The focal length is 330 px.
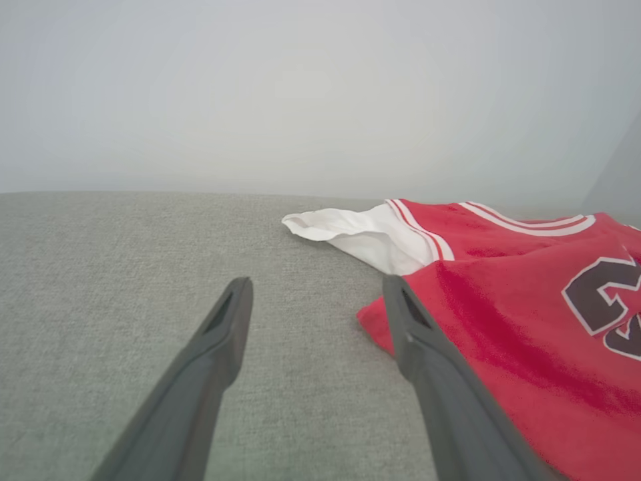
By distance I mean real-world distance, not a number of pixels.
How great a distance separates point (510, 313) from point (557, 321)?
34mm

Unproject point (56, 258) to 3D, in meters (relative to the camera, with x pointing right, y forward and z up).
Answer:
(-0.197, 0.241, -0.014)

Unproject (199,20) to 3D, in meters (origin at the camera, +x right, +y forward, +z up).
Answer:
(-0.141, 0.370, 0.256)

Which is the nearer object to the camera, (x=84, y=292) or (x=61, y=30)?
(x=84, y=292)

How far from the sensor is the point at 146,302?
21.1 cm

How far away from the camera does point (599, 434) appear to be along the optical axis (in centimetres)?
15.2

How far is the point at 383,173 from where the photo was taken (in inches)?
20.84

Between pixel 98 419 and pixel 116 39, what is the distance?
1.328 feet

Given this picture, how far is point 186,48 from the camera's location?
385 mm

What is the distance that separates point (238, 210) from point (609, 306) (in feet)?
0.962

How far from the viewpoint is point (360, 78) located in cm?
43.9

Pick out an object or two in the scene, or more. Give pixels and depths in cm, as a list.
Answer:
- garment (531, 361): 17.6 cm

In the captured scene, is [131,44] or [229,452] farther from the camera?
[131,44]

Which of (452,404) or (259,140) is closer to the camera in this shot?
(452,404)

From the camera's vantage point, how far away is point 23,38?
0.349m

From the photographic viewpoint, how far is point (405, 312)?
0.299 feet

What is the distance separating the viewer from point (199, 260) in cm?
24.9

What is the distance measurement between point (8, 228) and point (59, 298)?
0.124 m
